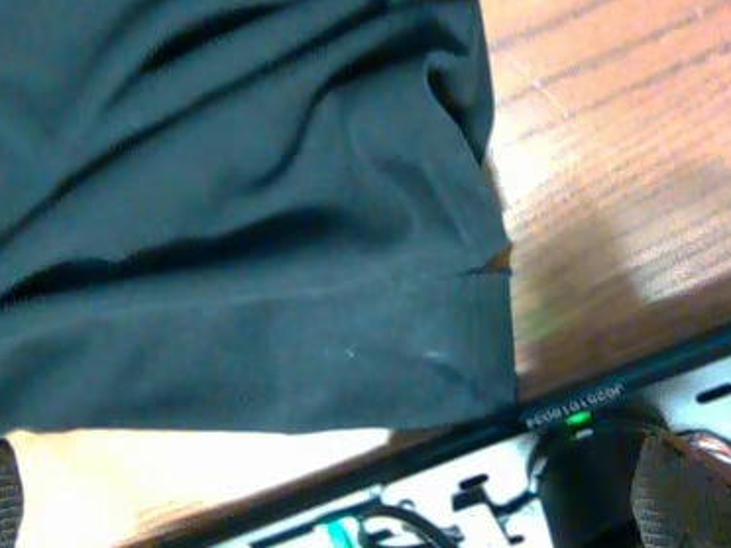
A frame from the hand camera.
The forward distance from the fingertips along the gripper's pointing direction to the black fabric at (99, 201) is 18.6 cm.
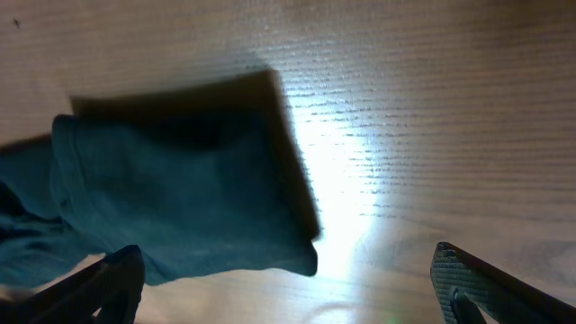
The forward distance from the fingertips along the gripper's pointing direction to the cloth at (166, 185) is 7.1 cm.
